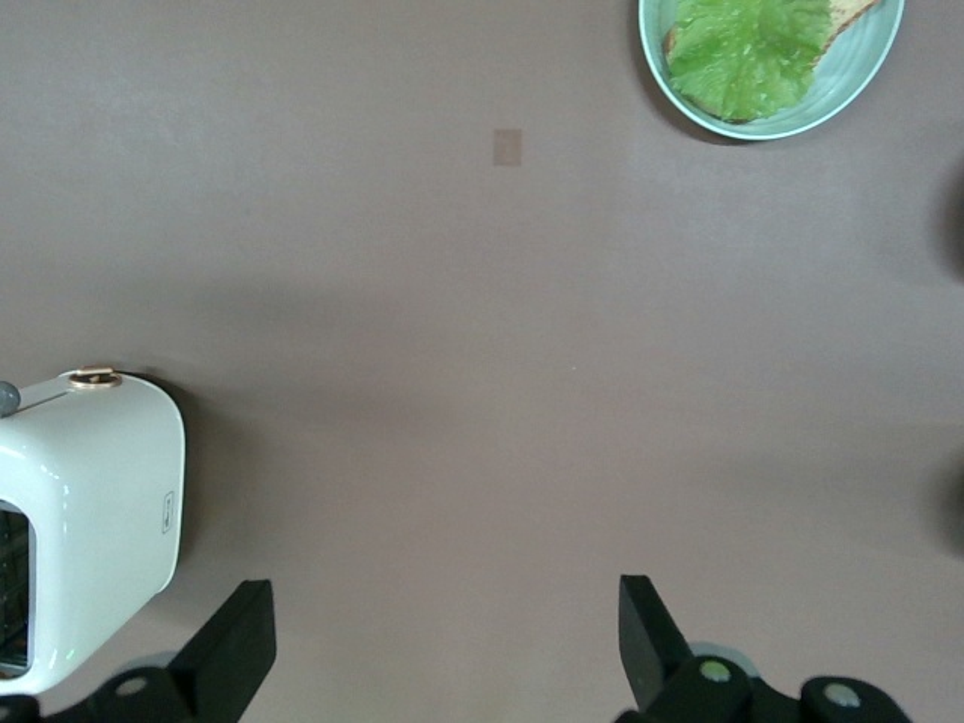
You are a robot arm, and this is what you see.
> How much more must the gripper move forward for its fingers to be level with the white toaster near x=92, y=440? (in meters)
about 0.286 m
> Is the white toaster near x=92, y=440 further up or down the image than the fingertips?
up
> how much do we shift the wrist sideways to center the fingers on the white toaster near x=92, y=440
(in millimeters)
297 mm left
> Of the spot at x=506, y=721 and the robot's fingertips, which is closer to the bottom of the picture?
the spot at x=506, y=721
